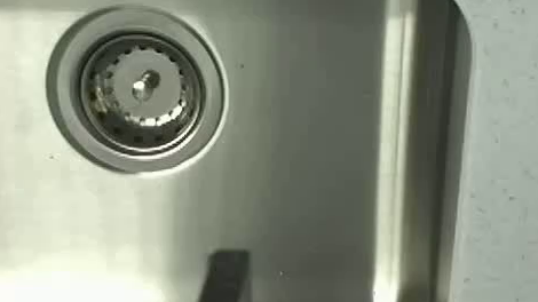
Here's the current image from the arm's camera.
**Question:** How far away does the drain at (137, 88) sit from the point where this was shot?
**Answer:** 582 millimetres

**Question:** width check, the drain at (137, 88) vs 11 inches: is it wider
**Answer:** no

